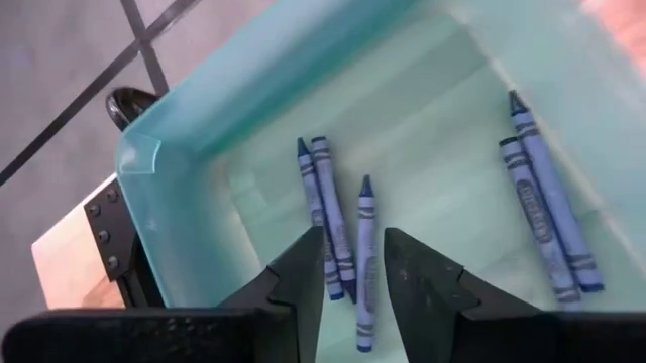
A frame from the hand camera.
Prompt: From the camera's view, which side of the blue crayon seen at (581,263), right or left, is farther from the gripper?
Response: right

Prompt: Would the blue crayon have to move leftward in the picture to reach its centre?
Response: yes

